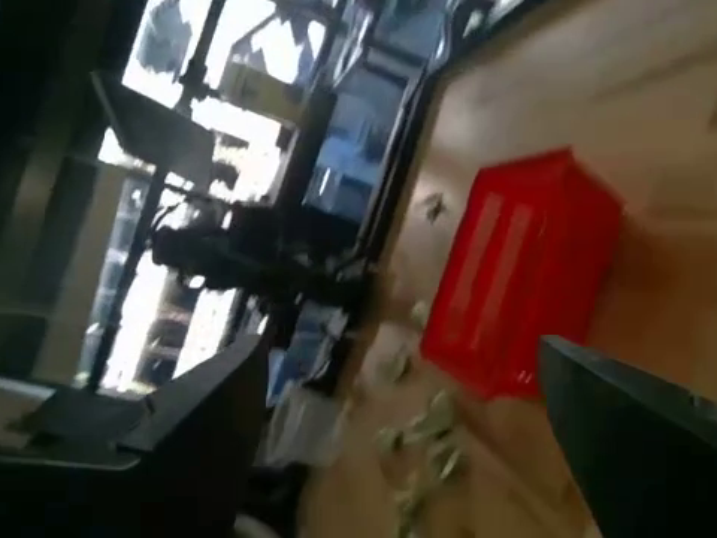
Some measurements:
Say which is more distant from the camera: the spot at pixel <315, 87> or the spot at pixel <356, 118>. Answer: The spot at pixel <356, 118>
What's the range from the camera to the spot at pixel <64, 75>? Use m. Answer: Roughly 2.59 metres
Which is further off, the spot at pixel <60, 159> or the spot at pixel <275, 84>? Answer: The spot at pixel <60, 159>
